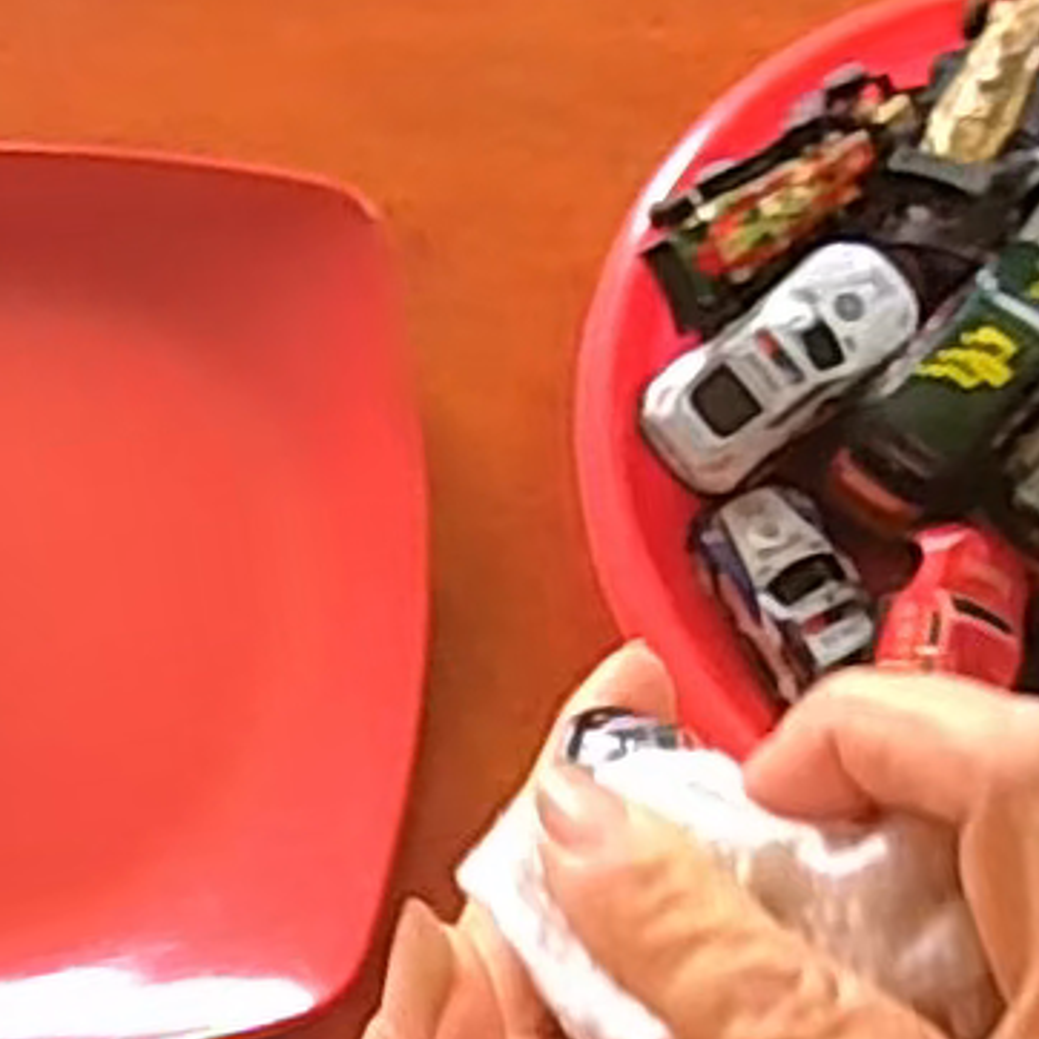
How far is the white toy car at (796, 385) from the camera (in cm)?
40.3
